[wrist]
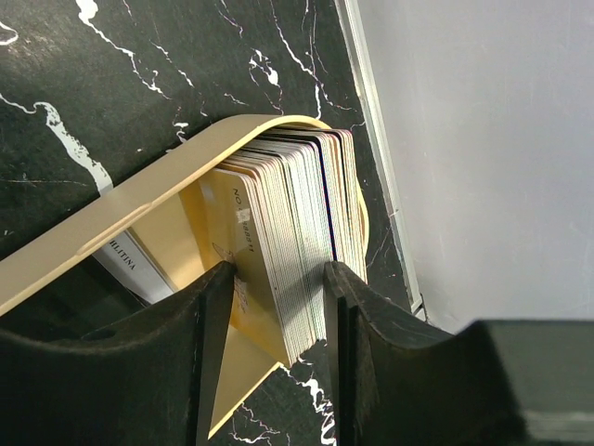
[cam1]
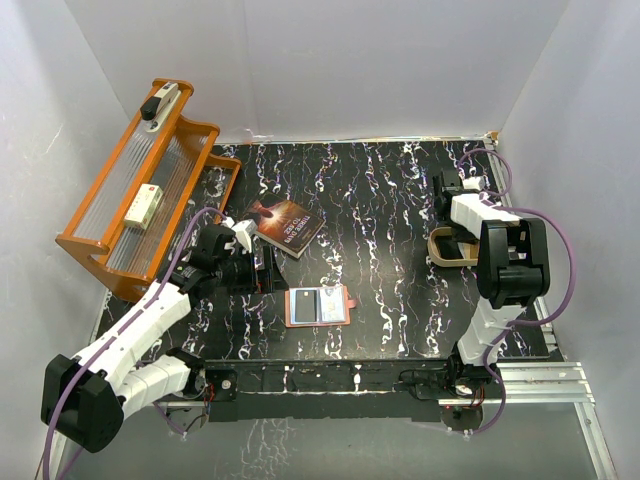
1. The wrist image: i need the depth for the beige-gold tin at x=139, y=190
The estimated depth of the beige-gold tin at x=139, y=190 from the camera is 128 mm.
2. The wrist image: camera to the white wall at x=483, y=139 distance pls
Looking through the camera, the white wall at x=483, y=139 is about 232 mm away.
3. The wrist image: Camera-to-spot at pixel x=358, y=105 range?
The spot at pixel x=358, y=105 is at a depth of 219 mm.
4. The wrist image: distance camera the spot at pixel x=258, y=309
The depth at the spot at pixel x=258, y=309 is 154 mm.
